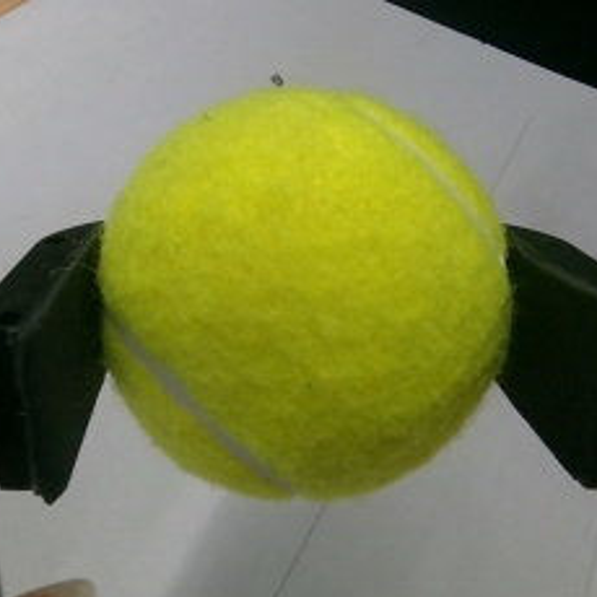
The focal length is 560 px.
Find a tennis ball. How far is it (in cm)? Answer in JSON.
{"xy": [302, 276], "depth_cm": 7.9}
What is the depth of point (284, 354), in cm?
8.0
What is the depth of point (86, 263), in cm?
9.6
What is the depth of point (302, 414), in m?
0.082
